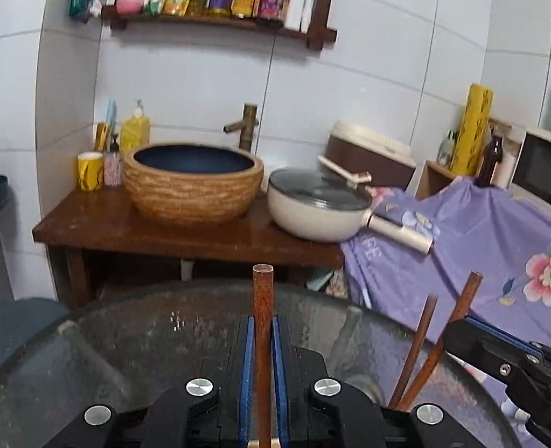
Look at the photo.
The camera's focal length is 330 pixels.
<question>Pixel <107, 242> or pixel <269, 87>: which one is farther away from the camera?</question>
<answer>Looks like pixel <269, 87>.</answer>
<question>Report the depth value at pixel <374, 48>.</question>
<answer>Somewhere near 104.5 centimeters.</answer>
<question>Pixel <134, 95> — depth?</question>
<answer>Looks like 99.4 centimeters.</answer>
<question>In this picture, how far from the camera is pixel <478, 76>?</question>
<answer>It's roughly 112.6 centimeters from the lens.</answer>
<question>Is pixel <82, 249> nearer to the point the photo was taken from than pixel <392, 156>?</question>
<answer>yep</answer>
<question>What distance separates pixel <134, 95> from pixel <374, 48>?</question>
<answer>Roughly 86.0 centimeters.</answer>
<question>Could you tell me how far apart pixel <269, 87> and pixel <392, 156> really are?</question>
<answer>Roughly 46.9 centimeters in a straight line.</answer>
